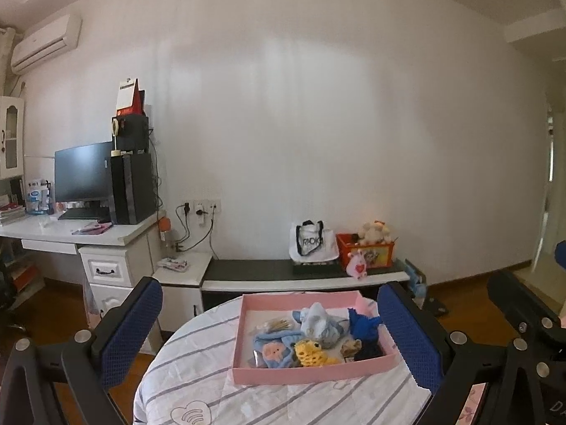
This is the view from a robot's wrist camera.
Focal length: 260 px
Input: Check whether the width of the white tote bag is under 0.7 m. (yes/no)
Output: Yes.
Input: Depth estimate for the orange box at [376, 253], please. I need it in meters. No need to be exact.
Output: 1.51 m.
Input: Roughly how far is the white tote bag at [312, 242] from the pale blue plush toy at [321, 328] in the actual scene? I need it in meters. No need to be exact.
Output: 1.08 m.
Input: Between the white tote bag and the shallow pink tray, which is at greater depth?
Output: The white tote bag.
